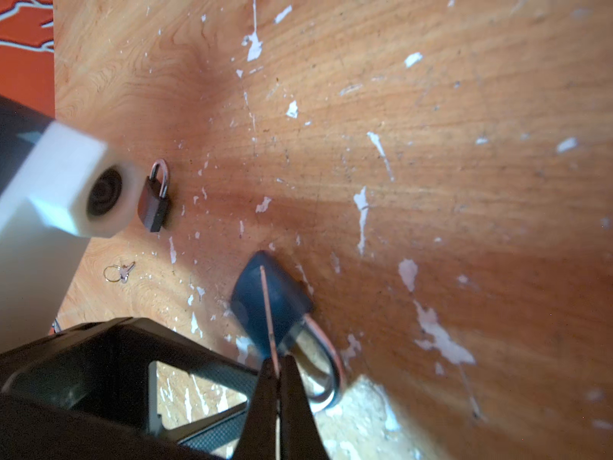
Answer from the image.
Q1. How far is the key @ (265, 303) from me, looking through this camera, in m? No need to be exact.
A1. 0.11 meters

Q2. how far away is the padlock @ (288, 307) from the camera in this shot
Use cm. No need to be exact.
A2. 11 centimeters

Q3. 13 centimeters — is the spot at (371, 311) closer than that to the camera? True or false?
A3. true

